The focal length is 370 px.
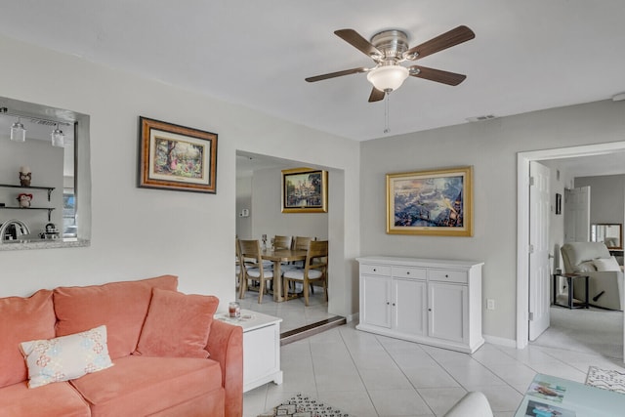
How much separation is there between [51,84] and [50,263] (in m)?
1.13

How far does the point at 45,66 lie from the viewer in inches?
92.1

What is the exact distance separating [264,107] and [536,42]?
7.31 ft

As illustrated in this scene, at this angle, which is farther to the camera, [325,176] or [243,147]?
[325,176]

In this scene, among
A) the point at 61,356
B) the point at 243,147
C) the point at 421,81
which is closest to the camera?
the point at 61,356

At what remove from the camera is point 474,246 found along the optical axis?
4.07 m

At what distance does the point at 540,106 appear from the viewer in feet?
11.6

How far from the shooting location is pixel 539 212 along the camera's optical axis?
13.4ft

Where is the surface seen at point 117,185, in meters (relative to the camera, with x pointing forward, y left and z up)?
(2.67, 1.39, 0.17)

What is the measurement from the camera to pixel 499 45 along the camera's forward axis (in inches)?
89.9

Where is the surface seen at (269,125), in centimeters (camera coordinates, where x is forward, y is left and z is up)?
(376, 44, 84)

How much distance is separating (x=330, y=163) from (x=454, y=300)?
6.76 feet

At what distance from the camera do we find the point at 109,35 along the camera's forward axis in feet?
7.19

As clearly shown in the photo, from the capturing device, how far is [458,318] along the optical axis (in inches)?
146

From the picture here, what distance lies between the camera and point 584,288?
17.9 ft

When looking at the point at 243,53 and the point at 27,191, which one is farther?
the point at 27,191

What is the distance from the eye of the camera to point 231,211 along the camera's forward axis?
3391 mm

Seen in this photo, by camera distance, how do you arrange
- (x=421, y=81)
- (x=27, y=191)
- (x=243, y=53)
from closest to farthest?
1. (x=243, y=53)
2. (x=421, y=81)
3. (x=27, y=191)

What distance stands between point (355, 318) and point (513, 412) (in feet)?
7.97

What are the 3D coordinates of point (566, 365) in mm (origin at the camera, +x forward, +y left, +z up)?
(3271, -2228, -1377)

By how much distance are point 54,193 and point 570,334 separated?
652cm

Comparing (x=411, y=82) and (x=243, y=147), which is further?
(x=243, y=147)

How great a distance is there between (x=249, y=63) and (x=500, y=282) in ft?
10.7
